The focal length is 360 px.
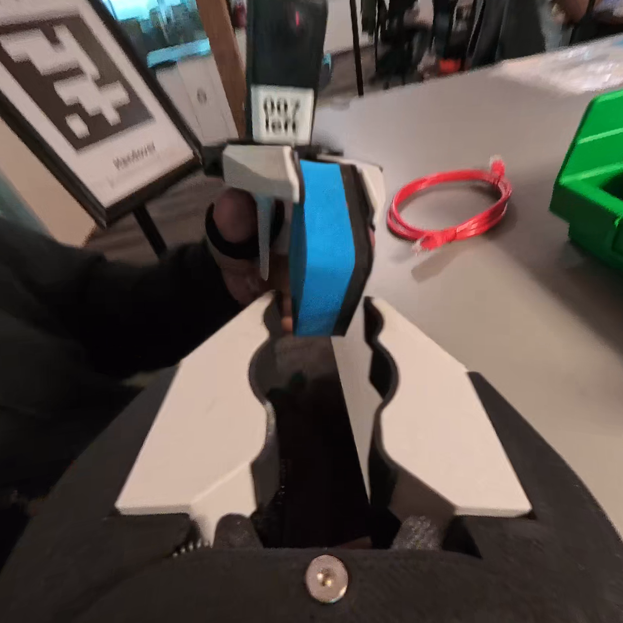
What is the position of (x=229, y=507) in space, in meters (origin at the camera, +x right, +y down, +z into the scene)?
(-0.015, 0.037, 0.065)

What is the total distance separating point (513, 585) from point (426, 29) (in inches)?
184.97

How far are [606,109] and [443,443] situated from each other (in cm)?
29.7

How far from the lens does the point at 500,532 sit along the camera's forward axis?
0.06 metres

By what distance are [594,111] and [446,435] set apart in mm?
287

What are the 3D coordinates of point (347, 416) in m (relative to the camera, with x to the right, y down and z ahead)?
(0.023, 0.067, 0.221)

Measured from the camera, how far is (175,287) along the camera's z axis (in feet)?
1.08

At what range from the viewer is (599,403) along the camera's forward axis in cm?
18.9

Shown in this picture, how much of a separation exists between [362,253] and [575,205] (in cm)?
23.6

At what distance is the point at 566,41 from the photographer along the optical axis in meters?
1.89

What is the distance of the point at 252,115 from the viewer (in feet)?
0.80

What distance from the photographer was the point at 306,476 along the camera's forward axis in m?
0.20

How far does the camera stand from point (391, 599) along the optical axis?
1.82 inches

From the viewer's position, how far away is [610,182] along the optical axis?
27.5cm

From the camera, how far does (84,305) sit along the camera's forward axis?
0.36m

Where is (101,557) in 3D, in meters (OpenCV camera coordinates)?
(-0.032, 0.038, 0.055)

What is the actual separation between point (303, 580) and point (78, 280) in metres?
0.39
